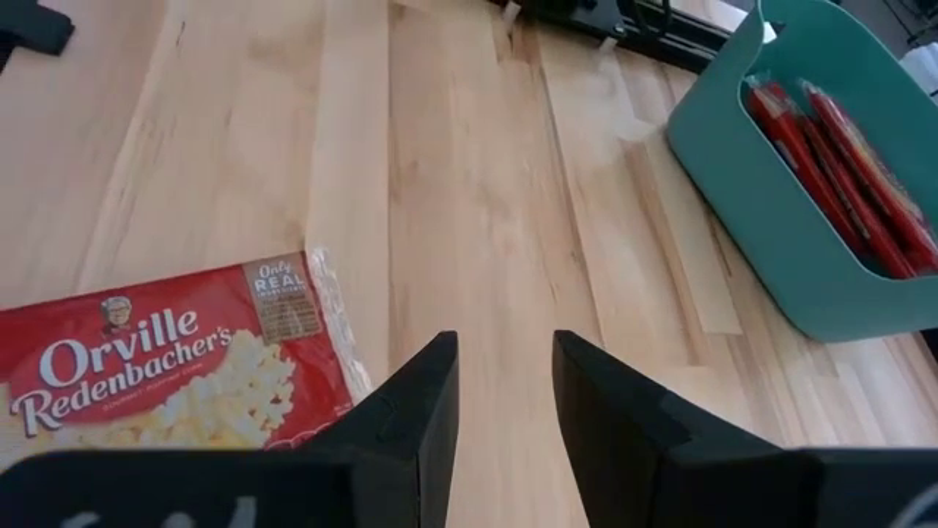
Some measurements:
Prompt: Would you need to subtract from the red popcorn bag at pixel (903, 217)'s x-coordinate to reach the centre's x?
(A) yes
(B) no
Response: A

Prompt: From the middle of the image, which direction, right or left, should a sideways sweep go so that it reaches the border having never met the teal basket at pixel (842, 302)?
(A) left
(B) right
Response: A

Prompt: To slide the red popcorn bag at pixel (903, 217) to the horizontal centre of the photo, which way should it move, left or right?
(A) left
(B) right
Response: A

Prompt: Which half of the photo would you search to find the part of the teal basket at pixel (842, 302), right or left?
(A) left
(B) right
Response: B

